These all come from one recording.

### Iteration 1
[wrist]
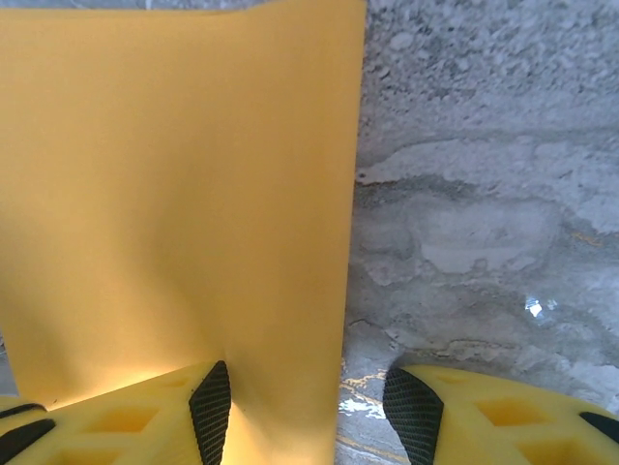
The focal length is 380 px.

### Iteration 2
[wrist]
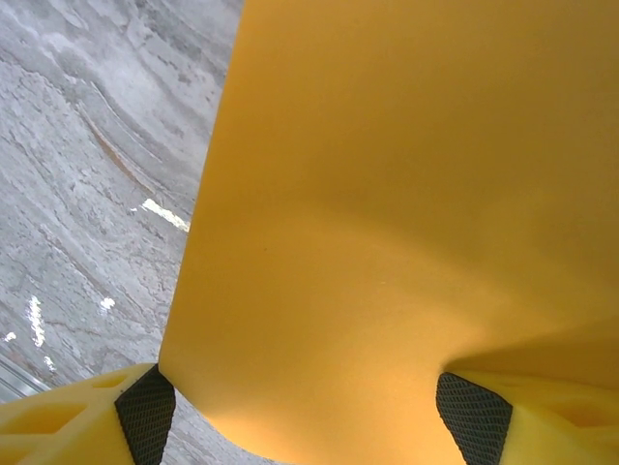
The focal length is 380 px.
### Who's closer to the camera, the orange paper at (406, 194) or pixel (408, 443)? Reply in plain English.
Closer: the orange paper at (406, 194)

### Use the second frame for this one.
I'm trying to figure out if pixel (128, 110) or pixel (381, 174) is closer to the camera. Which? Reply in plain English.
Pixel (381, 174).

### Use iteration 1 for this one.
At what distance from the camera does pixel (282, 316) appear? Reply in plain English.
8.1 cm from the camera.

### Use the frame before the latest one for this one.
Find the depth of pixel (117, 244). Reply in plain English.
Looks like 8.2 cm.

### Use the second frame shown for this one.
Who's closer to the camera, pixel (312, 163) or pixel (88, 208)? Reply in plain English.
Closer: pixel (312, 163)

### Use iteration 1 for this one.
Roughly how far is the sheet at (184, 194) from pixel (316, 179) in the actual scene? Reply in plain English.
Around 2.7 cm.

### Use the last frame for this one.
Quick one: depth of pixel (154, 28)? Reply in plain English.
It's about 7.5 cm away.

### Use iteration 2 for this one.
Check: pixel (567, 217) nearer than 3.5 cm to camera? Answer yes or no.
No

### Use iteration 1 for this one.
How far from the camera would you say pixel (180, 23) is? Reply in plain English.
Roughly 6.3 cm from the viewpoint.

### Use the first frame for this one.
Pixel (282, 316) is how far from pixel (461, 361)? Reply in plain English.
approx 4.1 cm

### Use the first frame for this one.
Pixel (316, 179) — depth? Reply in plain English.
I'd say 6.8 cm.

